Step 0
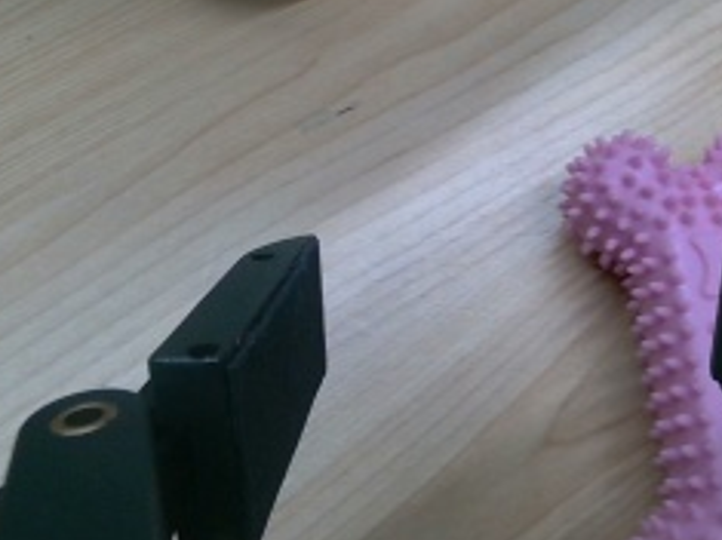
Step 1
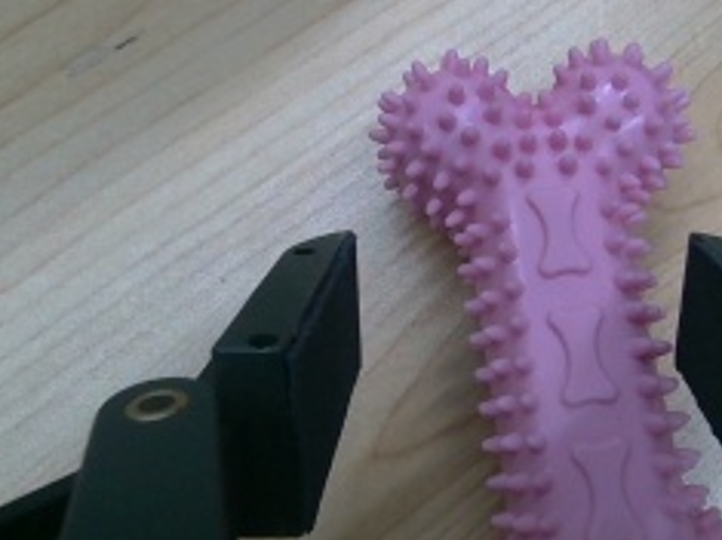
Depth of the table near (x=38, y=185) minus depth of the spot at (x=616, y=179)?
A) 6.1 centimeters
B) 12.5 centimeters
A
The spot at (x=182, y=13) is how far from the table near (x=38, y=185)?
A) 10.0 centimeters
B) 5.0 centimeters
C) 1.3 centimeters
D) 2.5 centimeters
B
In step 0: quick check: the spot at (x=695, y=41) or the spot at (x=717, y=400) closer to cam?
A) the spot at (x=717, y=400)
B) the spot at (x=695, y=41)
A
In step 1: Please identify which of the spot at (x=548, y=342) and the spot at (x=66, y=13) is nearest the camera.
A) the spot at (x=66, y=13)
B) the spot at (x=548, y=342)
B
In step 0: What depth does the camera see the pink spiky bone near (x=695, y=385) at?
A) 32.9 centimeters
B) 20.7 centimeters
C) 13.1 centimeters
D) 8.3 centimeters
C
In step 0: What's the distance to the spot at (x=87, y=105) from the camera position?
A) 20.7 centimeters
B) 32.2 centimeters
A
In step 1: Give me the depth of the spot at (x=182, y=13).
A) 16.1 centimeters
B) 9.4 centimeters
A
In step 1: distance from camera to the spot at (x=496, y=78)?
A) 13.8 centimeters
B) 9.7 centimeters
B
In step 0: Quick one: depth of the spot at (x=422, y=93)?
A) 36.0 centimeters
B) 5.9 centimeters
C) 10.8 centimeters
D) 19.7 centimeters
D
